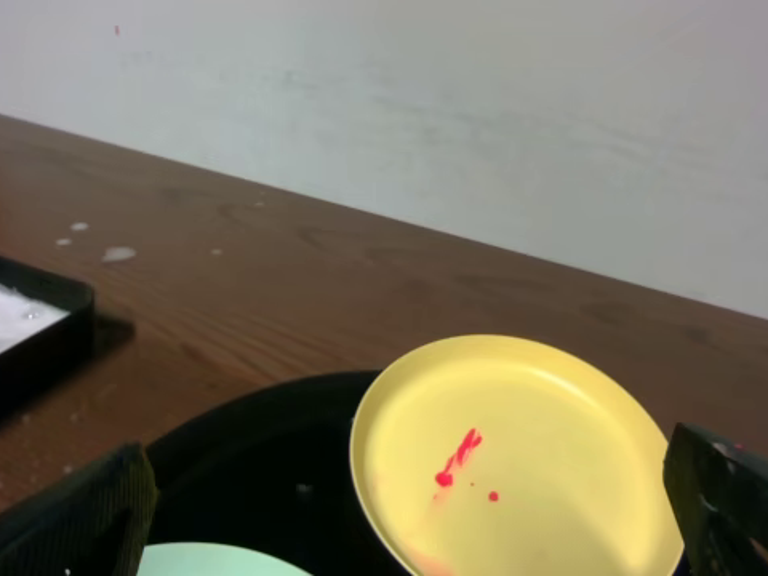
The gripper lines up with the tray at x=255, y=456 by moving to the left.
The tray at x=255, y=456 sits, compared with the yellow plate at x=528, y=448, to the left in the photo.
